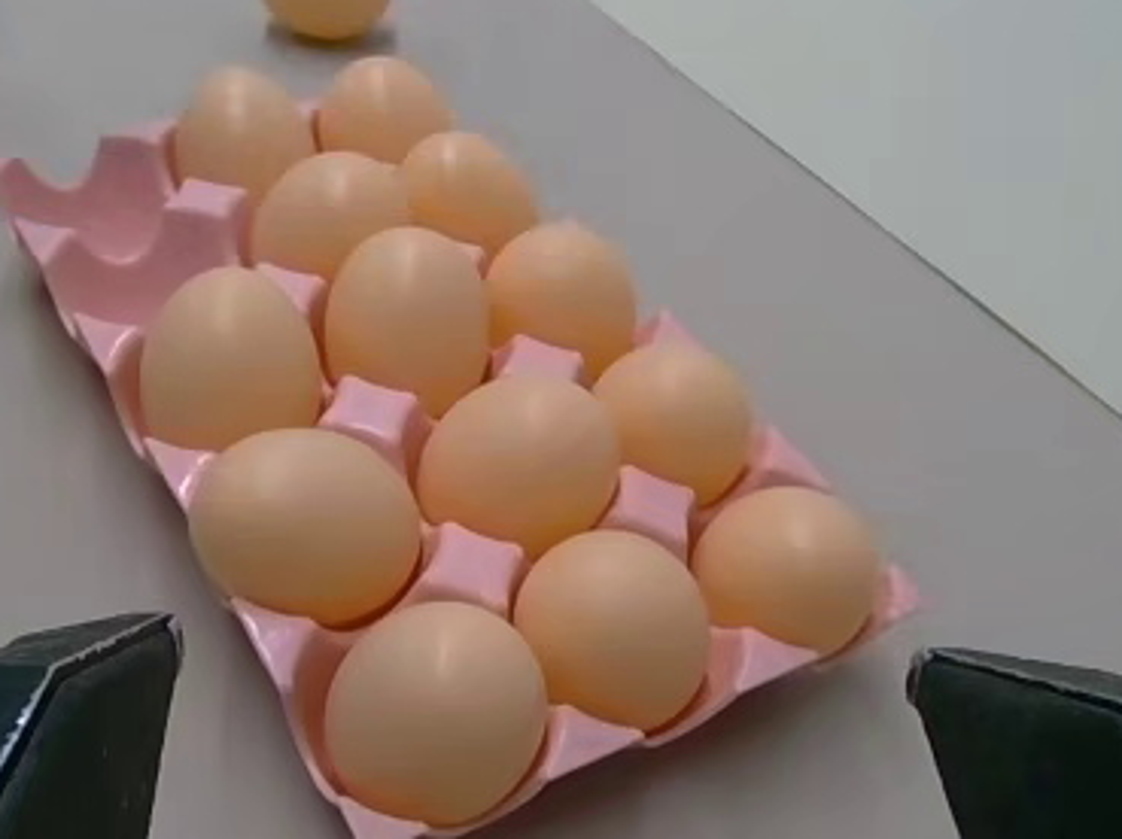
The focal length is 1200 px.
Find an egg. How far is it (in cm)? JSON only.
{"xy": [436, 703], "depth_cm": 21.0}
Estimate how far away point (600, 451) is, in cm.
25.8
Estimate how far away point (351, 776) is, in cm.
21.5
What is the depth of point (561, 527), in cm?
25.2
